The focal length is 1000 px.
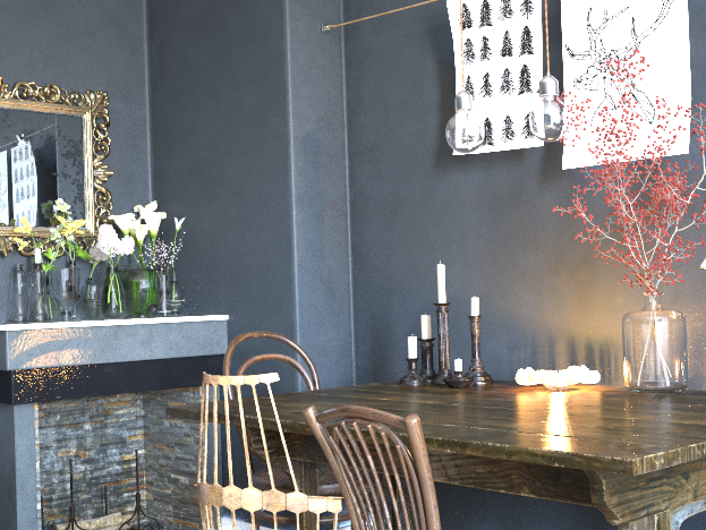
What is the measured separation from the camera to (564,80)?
3.30 m

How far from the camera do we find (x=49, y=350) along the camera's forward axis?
12.7 ft

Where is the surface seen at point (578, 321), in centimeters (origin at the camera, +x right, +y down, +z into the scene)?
(76, 19, 337)

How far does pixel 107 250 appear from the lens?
4326 mm

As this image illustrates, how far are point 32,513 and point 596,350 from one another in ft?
7.24

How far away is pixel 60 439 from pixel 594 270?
251cm

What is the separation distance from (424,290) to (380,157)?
593 millimetres

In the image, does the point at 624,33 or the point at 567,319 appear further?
the point at 567,319

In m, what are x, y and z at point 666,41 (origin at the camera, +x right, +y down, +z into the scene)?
(0.94, -0.67, 3.02)

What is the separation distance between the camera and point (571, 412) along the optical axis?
2479 mm

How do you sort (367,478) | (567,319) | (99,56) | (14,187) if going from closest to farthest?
(367,478)
(567,319)
(14,187)
(99,56)

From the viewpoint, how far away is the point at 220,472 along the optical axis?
14.5 ft

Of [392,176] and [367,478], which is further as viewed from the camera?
[392,176]

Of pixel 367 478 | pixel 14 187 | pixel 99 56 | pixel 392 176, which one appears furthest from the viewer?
pixel 99 56

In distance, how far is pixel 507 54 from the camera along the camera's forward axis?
3481mm

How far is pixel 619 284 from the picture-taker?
3251 millimetres

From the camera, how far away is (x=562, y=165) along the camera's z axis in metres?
3.27

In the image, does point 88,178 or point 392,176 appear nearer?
point 392,176

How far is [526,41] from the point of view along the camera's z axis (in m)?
3.42

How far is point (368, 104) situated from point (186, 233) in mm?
1102

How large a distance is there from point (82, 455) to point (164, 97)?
1.70m

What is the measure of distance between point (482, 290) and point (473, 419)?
132 cm

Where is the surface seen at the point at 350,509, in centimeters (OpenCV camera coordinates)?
(0, 51, 208)
